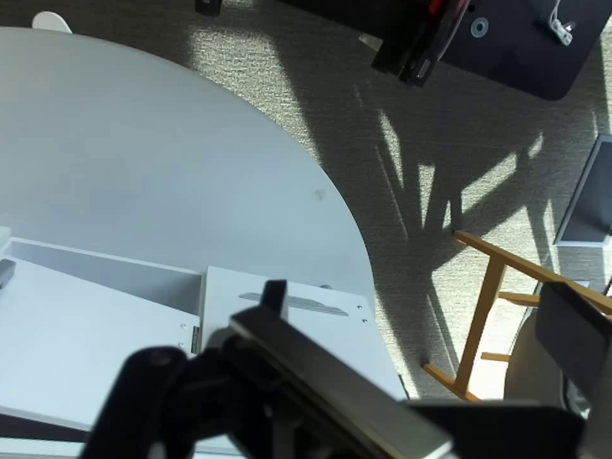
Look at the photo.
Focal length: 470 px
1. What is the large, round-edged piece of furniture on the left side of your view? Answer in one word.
Table
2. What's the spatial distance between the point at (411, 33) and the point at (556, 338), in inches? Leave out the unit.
16.2
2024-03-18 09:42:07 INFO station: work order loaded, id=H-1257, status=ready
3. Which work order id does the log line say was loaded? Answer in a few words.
Work order H-1257
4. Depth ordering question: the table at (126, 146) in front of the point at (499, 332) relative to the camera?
yes
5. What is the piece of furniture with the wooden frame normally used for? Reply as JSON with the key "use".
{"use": "sitting"}
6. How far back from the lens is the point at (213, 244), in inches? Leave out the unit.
28.4
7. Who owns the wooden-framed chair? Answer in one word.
Unknown
